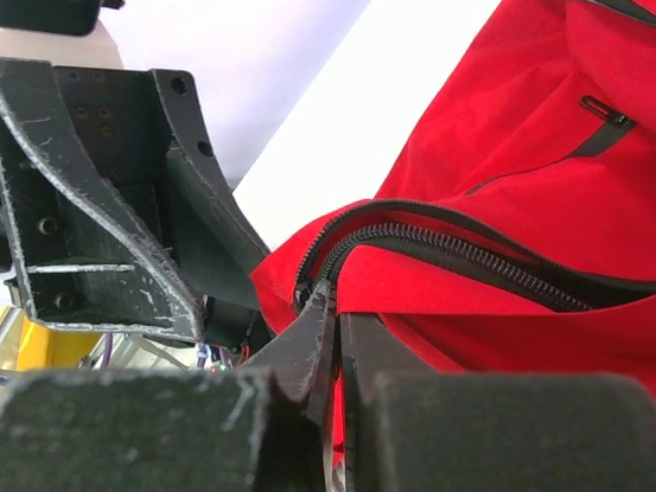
Okay, the point at 37,216 versus the point at 306,377: which one's closer to the camera? Tell me briefly.
The point at 306,377 is in front.
Using depth, how far is the point at 306,377 from the point at 298,72? Tell me briefly.
It comes to 71.8 centimetres.
Which is nearer to the camera, would you say: the point at 172,98 or the point at 565,21? Tell me briefly.
It looks like the point at 172,98 is nearer.
Which is the more faraway one, the point at 393,128 or the point at 386,24? Tell me briefly.
My answer is the point at 386,24.
How far off is the point at 298,72 from whoever took this picture? Tell me briefly.
Estimated at 72.7 centimetres.
If you stretched a string from the point at 393,128 straight to the point at 37,216, how long would it be? Tell me briefly.
That's roughly 38.4 centimetres.
